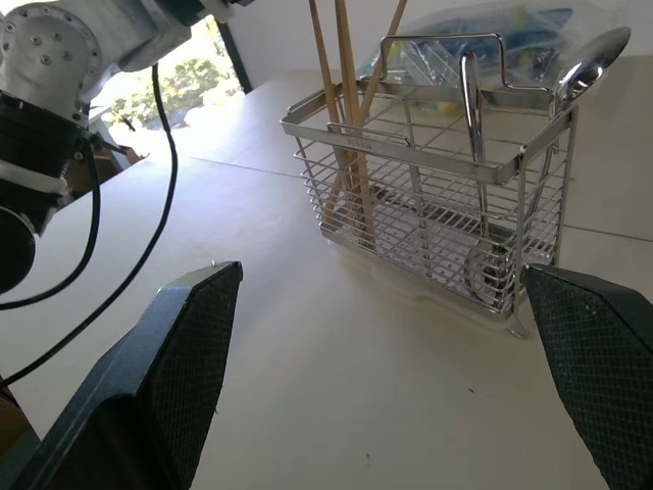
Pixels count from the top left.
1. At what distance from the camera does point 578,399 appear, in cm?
Point 578,399 sits about 7.8 centimetres away.
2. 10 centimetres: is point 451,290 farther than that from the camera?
Yep
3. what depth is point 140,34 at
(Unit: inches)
Roughly 10.3 inches.
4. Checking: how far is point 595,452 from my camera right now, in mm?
The depth is 73 millimetres.
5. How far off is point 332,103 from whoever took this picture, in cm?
I'd estimate 35.0 centimetres.
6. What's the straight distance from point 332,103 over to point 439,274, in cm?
approx 17.2 centimetres
